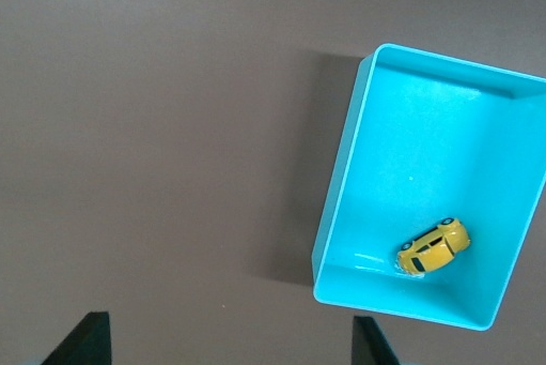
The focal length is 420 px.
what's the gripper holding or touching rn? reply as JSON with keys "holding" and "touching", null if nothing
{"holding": null, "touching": null}
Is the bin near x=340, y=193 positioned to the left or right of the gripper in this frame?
right
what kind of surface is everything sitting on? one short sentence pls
It's a plain, smooth grey-brown surface.
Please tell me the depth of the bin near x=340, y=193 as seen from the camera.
0.471 meters
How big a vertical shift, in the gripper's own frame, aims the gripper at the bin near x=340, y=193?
up by 0.002 meters
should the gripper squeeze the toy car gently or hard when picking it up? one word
Gently
